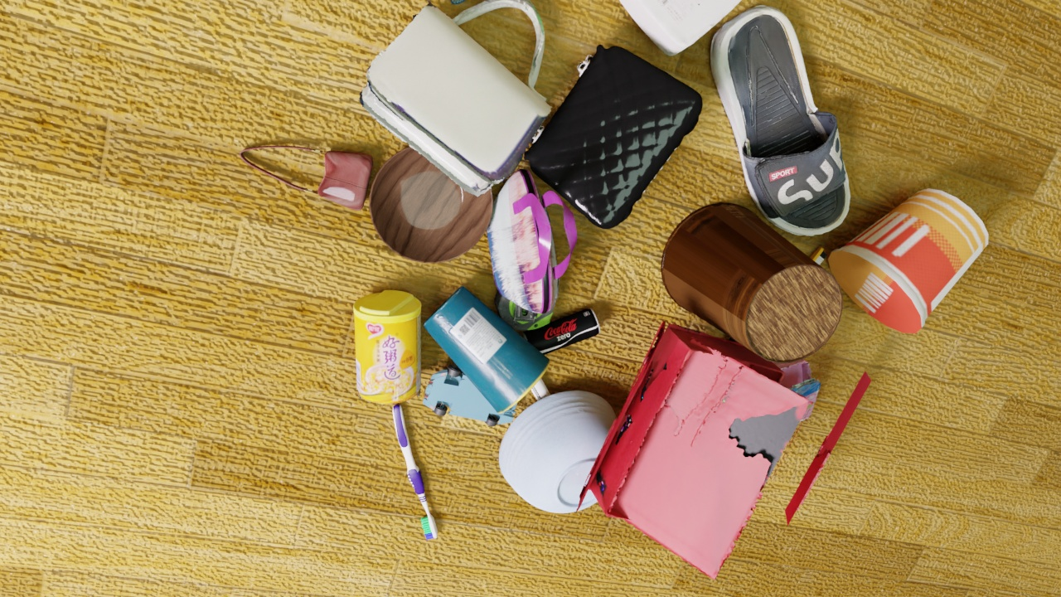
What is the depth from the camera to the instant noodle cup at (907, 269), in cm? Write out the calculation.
Opposite edges: (952, 195), (862, 308)
Real span across the line of sight: about 16.2 cm
Apparent span = sqrt((952 - 862)^2 + (308 - 195)^2) = 144 px
Focal length: about 760 px
Depth = focal length * real span / apparent span = 760 * 16.2 / 144 = 85.5 cm
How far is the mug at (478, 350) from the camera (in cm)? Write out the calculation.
Opposite edges: (441, 305), (528, 391)
Real span across the line of sight: about 12.7 cm
Apparent span = sqrt((528 - 441)^2 + (391 - 305)^2) = 122 px
Depth = focal length * real span / apparent span = 760 * 12.7 / 122 = 79.1 cm
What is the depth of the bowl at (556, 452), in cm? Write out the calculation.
Opposite edges: (557, 392), (557, 513)
Real span across the line of sight: about 13.7 cm
Apparent span = 513 - 392 = 121 px
Depth = focal length * real span / apparent span = 760 * 13.7 / 121 = 86.0 cm
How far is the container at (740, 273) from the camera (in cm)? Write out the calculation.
Opposite edges: (672, 231), (831, 336)
Real span across the line of sight: about 19.6 cm
Apparent span = sqrt((831 - 672)^2 + (336 - 231)^2) = 191 px
Depth = focal length * real span / apparent span = 760 * 19.6 / 191 = 78.0 cm
